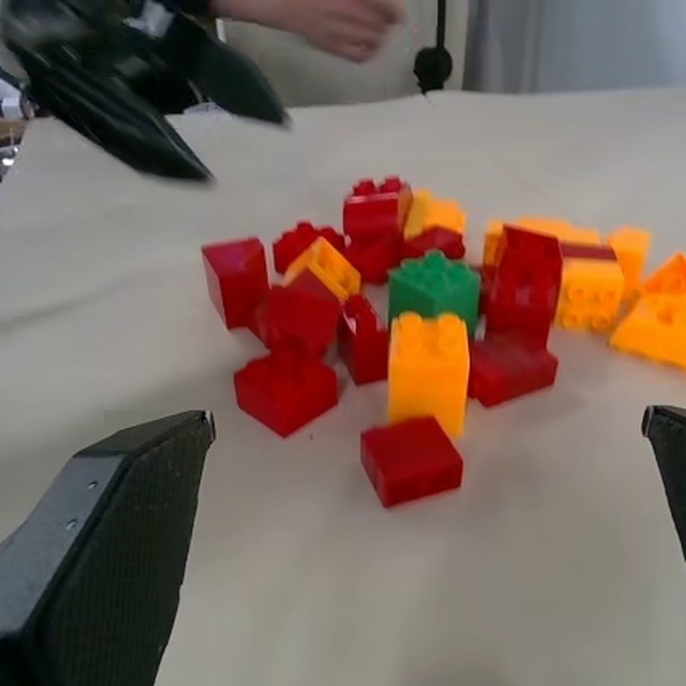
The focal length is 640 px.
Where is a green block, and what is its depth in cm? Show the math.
Location: (435, 290)
Edges: (387, 282), (479, 298)
Span in pixels = sqrt((479 - 387)**2 + (298 - 282)**2) = 93 px
Real span ~ 4.4 cm
Distance = focal length * real span / span in pixels = 640 * 4.4 / 93 = 30.3 cm
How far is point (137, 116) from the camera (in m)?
0.231
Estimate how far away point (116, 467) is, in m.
0.074
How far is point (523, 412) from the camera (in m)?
0.280
